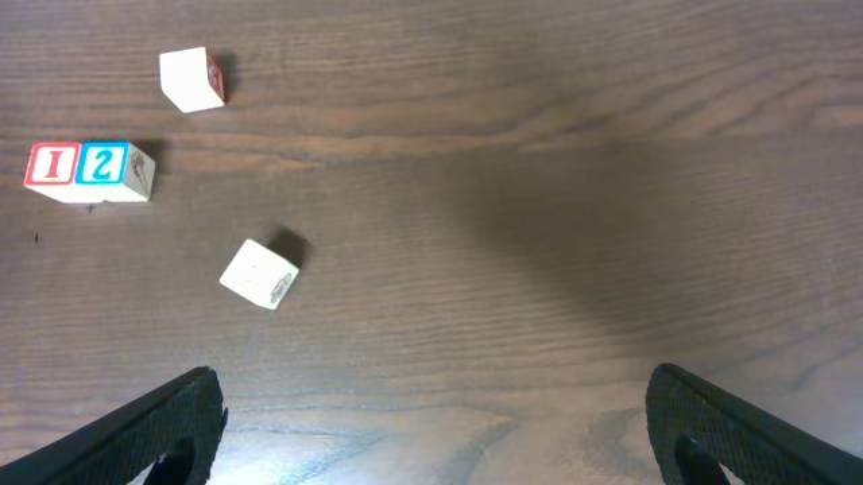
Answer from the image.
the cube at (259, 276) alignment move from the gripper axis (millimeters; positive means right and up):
[-100, -55]
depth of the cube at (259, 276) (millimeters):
257
